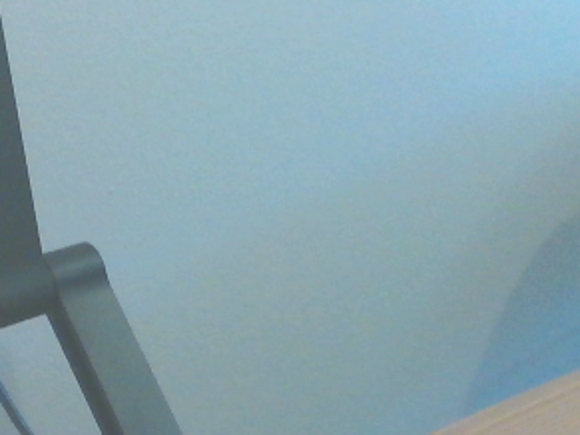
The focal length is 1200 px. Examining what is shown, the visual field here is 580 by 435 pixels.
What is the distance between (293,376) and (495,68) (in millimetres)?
266

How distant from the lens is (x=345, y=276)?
89.2cm

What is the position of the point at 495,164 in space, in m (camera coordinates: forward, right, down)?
(0.944, 0.154, -0.039)

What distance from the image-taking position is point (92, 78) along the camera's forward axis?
0.68 meters

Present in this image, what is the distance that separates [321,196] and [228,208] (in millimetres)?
80

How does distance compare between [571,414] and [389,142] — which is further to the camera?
[389,142]

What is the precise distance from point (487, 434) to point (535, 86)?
493mm

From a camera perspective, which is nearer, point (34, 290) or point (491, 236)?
point (34, 290)

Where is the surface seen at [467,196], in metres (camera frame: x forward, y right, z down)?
(0.940, 0.134, -0.015)

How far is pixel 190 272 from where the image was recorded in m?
0.79

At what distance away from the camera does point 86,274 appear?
0.52 meters

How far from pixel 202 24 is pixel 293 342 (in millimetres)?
271

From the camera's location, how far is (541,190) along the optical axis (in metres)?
0.99

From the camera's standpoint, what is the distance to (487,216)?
0.96m

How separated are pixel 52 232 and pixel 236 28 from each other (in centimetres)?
16.5

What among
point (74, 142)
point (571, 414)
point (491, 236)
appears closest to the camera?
point (571, 414)

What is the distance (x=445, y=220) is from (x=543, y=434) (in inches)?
17.78

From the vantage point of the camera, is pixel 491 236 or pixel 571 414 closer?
pixel 571 414

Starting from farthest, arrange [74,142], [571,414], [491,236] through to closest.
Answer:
[491,236] > [74,142] > [571,414]

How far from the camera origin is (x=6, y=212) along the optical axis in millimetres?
498

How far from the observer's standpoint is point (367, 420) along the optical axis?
0.98m

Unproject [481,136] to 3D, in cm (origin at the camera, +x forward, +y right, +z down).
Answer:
(92.0, 14.0, -5.9)

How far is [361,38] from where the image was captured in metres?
0.80
